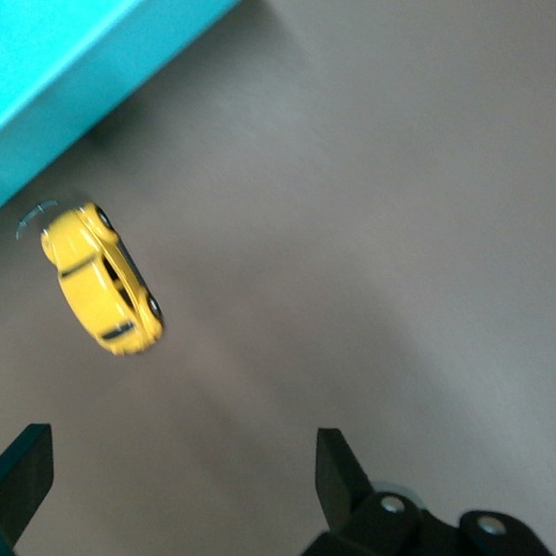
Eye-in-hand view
Input: what's the in-plane offset to the car from the tool tip's line
Use centimeters.
Output: 6.0 centimetres left and 5.4 centimetres up.
